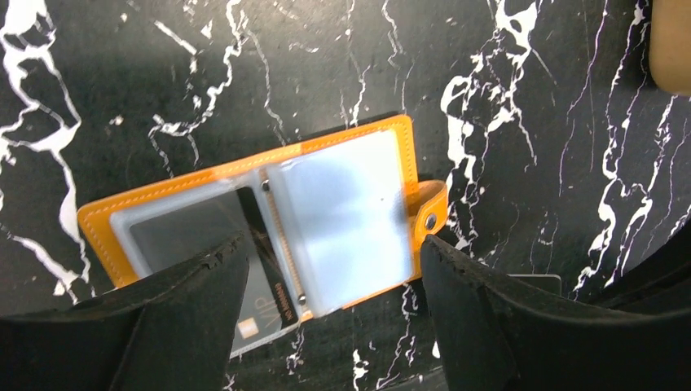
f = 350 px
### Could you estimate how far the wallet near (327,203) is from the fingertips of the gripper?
roughly 0.03 m

